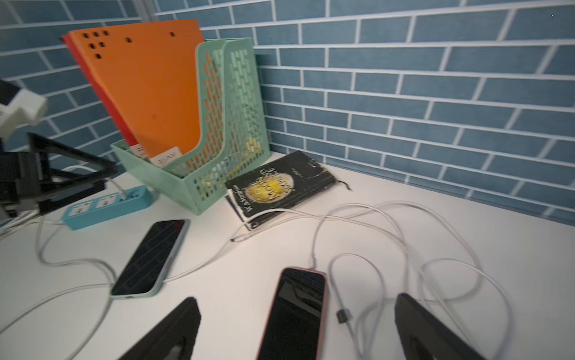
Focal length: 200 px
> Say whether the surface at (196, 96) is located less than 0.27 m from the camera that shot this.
no
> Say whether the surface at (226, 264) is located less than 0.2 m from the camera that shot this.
no
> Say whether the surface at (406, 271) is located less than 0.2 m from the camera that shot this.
no
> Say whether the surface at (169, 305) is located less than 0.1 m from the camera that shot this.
no
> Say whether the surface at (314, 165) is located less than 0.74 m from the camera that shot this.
yes
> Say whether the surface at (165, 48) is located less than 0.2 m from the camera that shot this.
no
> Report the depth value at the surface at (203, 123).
Looks like 0.499 m.
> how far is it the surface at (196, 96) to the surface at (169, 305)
Somewhere around 0.428 m.
